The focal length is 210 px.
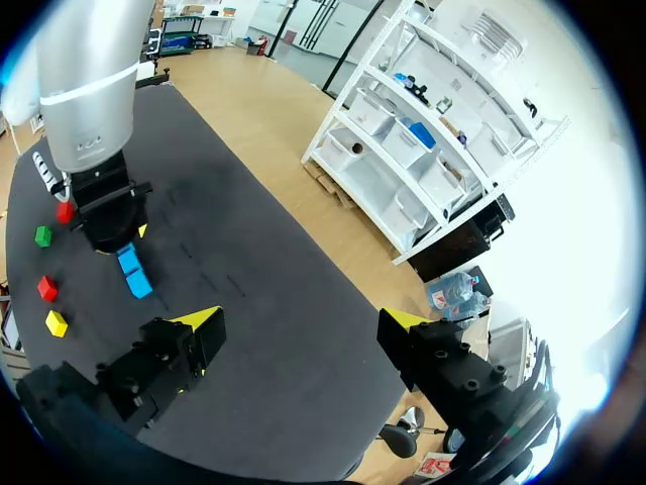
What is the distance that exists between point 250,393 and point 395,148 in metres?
1.365

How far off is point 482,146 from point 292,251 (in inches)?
45.63

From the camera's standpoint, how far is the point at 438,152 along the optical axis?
119.8 centimetres

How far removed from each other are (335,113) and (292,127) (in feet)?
2.437

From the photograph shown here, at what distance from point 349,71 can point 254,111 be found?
1.682 m

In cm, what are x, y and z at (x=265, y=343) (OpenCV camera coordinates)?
(-7.0, 17.1, 30.5)

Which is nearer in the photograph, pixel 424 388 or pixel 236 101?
pixel 424 388

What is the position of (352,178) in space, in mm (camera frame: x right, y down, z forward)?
(336, -448, 1608)

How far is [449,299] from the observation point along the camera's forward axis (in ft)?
4.461

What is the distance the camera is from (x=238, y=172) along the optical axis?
44.7 cm

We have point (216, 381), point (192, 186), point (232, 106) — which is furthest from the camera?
point (232, 106)

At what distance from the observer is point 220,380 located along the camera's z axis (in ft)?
0.801

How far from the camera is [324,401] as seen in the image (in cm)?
28.6

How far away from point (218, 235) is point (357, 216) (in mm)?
1396

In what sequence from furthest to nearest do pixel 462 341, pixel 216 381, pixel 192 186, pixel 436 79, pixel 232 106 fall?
pixel 232 106 → pixel 436 79 → pixel 462 341 → pixel 192 186 → pixel 216 381

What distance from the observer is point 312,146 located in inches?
61.15

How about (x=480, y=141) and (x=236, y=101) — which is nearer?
(x=480, y=141)

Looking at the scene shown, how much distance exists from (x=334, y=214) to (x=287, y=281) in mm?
1218

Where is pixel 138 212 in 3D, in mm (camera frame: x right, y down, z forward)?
(-254, -34, 242)

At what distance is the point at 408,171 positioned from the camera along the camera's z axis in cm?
122.2

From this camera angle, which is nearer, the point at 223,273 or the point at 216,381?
the point at 216,381

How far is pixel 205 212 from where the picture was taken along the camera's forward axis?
0.367 m

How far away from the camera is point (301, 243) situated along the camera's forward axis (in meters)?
0.427
